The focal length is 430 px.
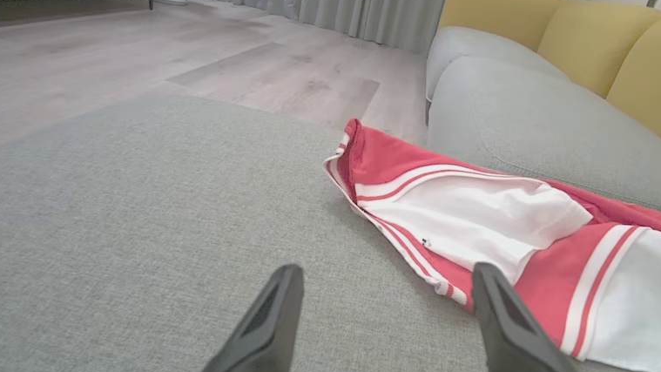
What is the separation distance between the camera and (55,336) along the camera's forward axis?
19.7 centimetres

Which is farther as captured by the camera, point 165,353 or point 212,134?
point 212,134

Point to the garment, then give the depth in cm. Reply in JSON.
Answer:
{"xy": [612, 284], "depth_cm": 24.2}

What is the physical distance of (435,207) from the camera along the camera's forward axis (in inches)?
11.76

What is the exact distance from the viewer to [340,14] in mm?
3745

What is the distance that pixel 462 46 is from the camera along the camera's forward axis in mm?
1817

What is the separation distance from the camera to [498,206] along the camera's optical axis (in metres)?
0.288

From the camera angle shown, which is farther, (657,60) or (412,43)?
(412,43)

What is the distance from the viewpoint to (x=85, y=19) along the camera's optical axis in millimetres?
2351

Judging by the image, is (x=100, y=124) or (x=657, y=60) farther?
(x=657, y=60)

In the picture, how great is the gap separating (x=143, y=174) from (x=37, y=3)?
264.1cm

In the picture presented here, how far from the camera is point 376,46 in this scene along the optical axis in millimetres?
3527

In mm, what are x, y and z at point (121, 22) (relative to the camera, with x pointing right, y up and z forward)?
(-1060, 831, 2427)

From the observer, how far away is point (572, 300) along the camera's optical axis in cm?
24.2

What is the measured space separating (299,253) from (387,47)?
362.4 centimetres

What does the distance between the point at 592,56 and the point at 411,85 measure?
1.017 metres

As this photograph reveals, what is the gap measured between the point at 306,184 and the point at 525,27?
9.046ft

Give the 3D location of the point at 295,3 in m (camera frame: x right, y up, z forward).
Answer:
(-0.270, 1.508, 3.808)
